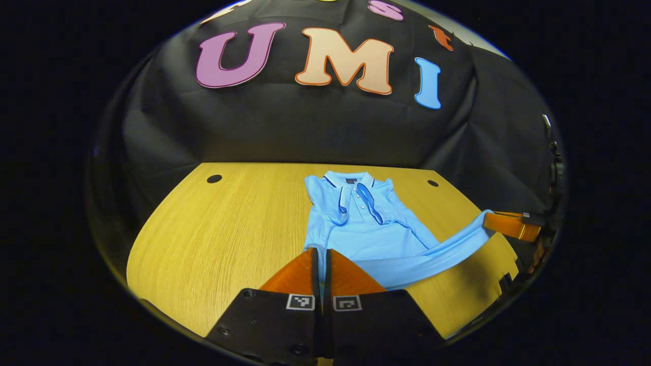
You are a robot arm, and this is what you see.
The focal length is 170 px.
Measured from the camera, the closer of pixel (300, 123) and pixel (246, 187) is pixel (246, 187).
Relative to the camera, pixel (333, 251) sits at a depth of 13.3 centimetres.
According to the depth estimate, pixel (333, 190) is 44.0 centimetres from the camera.
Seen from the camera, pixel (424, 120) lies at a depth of 53.0 centimetres.
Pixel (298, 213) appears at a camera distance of 35.1 centimetres.
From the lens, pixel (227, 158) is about 50.8 centimetres away.
